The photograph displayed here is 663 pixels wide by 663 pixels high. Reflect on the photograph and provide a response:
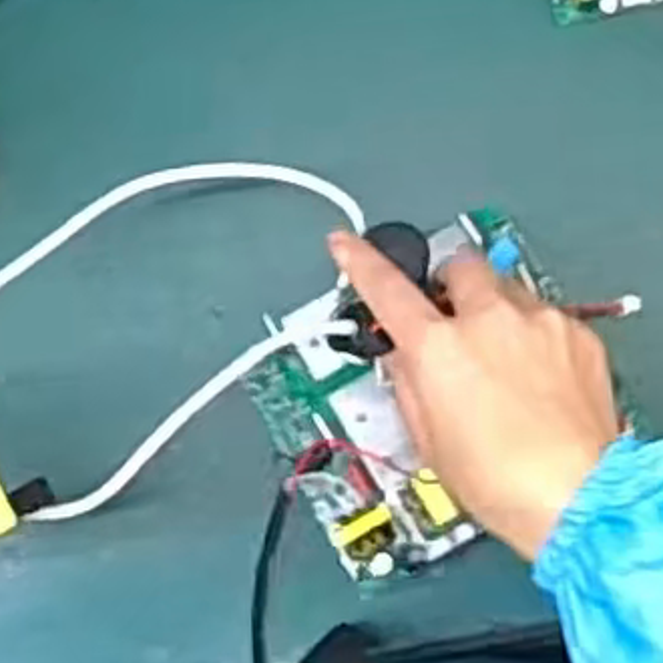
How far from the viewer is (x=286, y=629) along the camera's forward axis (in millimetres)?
564

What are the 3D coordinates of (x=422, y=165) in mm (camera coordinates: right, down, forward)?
(43, -78, 629)

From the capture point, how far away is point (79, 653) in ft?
1.94

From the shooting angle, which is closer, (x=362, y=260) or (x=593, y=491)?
(x=593, y=491)

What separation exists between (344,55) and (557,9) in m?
0.10

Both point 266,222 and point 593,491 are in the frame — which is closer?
point 593,491

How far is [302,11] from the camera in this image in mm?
618

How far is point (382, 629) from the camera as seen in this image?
0.57 meters

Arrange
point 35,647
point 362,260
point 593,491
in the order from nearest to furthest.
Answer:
1. point 593,491
2. point 362,260
3. point 35,647

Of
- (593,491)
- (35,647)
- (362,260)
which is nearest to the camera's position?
(593,491)

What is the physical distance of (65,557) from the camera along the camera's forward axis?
1.960ft

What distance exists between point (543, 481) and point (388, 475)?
11.4 centimetres

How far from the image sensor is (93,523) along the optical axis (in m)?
0.60

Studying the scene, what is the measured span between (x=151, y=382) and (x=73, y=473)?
0.173ft

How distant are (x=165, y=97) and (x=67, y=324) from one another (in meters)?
0.12

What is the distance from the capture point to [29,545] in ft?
1.97

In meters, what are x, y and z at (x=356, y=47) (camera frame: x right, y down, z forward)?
(0.012, -0.132, 0.621)

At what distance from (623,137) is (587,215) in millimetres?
39

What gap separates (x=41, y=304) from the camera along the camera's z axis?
57.7 cm

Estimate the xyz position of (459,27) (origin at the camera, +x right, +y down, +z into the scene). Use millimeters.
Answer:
(59, -140, 613)

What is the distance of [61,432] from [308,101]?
0.19 m

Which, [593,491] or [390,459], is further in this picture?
[390,459]

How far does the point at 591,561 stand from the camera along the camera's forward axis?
1.388 ft
